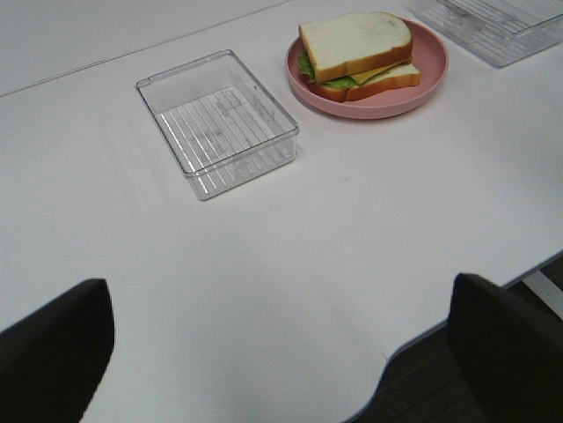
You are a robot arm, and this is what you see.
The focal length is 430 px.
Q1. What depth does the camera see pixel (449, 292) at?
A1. Around 38.1 cm.

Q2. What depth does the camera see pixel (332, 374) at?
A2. Around 34.3 cm.

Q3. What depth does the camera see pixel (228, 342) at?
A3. Around 36.7 cm.

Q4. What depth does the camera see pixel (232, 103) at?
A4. Around 57.7 cm.

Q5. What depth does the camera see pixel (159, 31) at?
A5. Around 71.6 cm.

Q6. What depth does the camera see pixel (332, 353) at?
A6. Around 35.4 cm.

